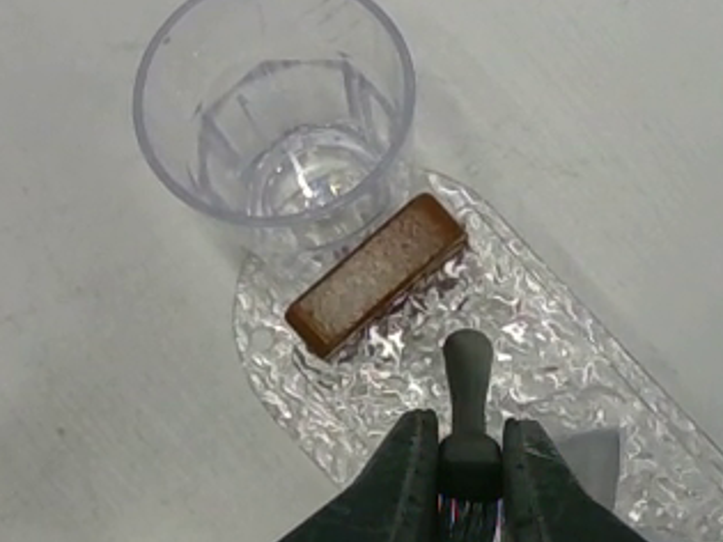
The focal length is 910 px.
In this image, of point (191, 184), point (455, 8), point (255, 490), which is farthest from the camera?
point (455, 8)

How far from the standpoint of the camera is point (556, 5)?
37.3 centimetres

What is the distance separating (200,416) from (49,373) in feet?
0.196

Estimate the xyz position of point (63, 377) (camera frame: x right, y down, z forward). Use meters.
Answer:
(-0.112, 0.041, 0.359)

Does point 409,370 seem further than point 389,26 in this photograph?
Yes

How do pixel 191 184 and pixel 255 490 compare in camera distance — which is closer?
pixel 191 184

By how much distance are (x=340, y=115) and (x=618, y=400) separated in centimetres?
15.6

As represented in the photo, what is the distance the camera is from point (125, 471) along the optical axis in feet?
1.154

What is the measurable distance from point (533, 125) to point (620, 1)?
0.066 m

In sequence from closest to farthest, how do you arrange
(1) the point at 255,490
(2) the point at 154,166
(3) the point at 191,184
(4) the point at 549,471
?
(4) the point at 549,471 < (2) the point at 154,166 < (3) the point at 191,184 < (1) the point at 255,490

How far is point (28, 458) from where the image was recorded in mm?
355

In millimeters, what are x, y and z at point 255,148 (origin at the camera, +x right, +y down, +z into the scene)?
(-39, -47, 358)

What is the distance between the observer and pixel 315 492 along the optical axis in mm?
346

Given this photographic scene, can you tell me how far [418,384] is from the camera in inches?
13.68

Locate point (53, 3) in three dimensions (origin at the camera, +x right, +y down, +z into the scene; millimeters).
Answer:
(-121, -106, 385)

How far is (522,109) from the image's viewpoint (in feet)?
1.201

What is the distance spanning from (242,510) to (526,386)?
0.118 meters

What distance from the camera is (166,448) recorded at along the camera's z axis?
1.155 ft

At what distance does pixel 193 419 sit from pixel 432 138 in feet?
0.471

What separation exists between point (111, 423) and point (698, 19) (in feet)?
0.940

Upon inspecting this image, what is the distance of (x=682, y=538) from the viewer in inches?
13.12

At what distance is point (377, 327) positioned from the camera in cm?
35.2

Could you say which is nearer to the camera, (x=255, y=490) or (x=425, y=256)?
(x=425, y=256)
